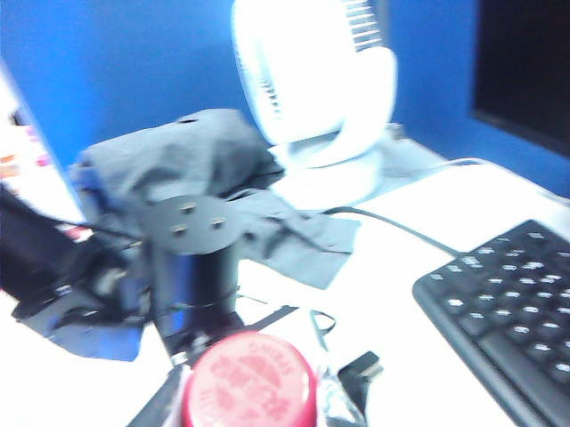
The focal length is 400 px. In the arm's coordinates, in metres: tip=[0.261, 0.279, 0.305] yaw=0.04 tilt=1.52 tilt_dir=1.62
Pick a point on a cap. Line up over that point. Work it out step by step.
Cap: at (248, 384)
Spot straight below the gripper: (252, 369)
Offset right in the image ≈ 0.001 m
Offset up in the image ≈ -0.007 m
Image right, in the arm's axes = (cos(yaw), sin(yaw)) = (cos(0.04), sin(0.04)) = (0.999, 0.040)
Image up, in the arm's axes = (-sin(yaw), cos(yaw)) = (-0.040, 0.999)
Move = offset right × image right + offset up × image up = 0.001 × (0.999, 0.040) + (-0.007) × (-0.040, 0.999) = (0.001, -0.007) m
Target = tip + move = (0.261, 0.279) + (0.001, -0.007) = (0.262, 0.272) m
Distance to move = √(0.001² + (-0.007)²) = 0.007 m
Lined up to begin with (within 0.02 m)? 0.007 < 0.02, so yes
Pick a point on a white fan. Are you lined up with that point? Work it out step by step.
White fan: at (311, 89)
Spot straight below the gripper: (252, 369)
Offset right in the image ≈ 0.014 m
Offset up in the image ≈ 0.432 m
Image right, in the arm's axes = (cos(yaw), sin(yaw)) = (cos(0.04), sin(0.04)) = (0.999, 0.040)
Image up, in the arm's axes = (-sin(yaw), cos(yaw)) = (-0.040, 0.999)
Move = offset right × image right + offset up × image up = 0.014 × (0.999, 0.040) + 0.432 × (-0.040, 0.999) = (-0.003, 0.432) m
Target = tip + move = (0.261, 0.279) + (-0.003, 0.432) = (0.258, 0.711) m
Distance to move = √((-0.003)² + 0.432²) = 0.432 m
Lined up (within 0.02 m)? 0.432 ≥ 0.02, so no
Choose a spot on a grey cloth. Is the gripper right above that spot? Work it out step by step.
Grey cloth: at (179, 159)
Spot straight below the gripper: (252, 369)
Offset right in the image ≈ -0.147 m
Offset up in the image ≈ 0.368 m
Image right, in the arm's axes = (cos(yaw), sin(yaw)) = (cos(0.04), sin(0.04)) = (0.999, 0.040)
Image up, in the arm's axes = (-sin(yaw), cos(yaw)) = (-0.040, 0.999)
Move = offset right × image right + offset up × image up = -0.147 × (0.999, 0.040) + 0.368 × (-0.040, 0.999) = (-0.162, 0.362) m
Target = tip + move = (0.261, 0.279) + (-0.162, 0.362) = (0.099, 0.641) m
Distance to move = √((-0.162)² + 0.362²) = 0.397 m
Lined up (within 0.02 m)? 0.397 ≥ 0.02, so no
